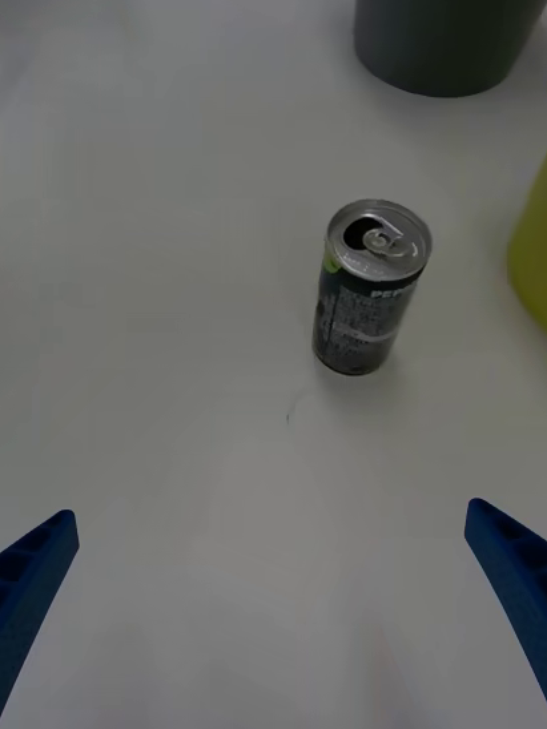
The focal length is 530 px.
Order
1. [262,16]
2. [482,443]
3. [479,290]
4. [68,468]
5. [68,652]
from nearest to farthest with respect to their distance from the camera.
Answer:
[68,652], [68,468], [482,443], [479,290], [262,16]

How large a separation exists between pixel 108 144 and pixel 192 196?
9.0cm

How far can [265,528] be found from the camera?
282 millimetres

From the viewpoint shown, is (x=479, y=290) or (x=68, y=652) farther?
(x=479, y=290)

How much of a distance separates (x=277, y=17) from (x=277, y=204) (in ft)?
0.85

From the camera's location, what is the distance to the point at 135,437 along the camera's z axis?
0.992 ft

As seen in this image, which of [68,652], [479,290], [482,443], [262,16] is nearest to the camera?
[68,652]

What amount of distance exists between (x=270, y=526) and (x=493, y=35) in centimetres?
42.4

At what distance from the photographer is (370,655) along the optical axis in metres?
0.26

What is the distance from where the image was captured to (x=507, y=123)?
455 millimetres

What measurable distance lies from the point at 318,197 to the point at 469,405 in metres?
0.20

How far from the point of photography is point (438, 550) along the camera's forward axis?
0.931 ft

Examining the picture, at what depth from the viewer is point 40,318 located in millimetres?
338

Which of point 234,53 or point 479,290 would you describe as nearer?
point 479,290

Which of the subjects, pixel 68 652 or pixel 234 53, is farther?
pixel 234 53

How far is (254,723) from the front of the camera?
9.39 inches

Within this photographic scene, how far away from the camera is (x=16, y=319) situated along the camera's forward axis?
33.8 centimetres

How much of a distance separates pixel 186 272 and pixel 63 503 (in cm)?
17.1

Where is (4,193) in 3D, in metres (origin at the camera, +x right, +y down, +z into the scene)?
(-0.202, -0.129, 0.391)

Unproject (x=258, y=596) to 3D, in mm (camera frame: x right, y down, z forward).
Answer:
(-7, 119, 266)

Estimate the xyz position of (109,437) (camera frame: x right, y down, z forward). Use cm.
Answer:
(-9.5, 4.2, 30.2)

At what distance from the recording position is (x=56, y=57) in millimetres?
475

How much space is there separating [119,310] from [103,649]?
0.20 meters
